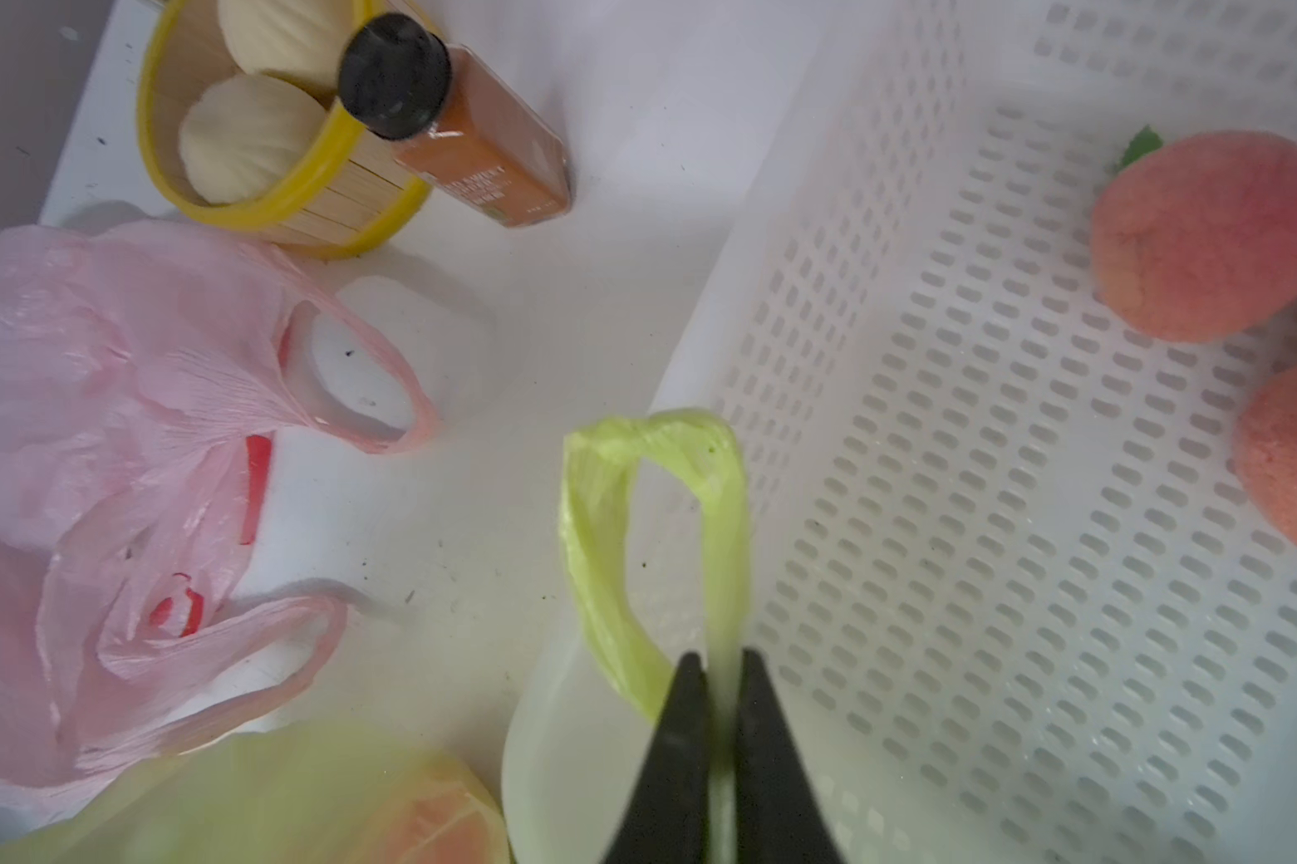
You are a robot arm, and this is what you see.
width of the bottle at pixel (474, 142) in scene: 5.2 cm.
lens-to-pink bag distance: 35.8 cm.
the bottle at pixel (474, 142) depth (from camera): 23.3 cm.
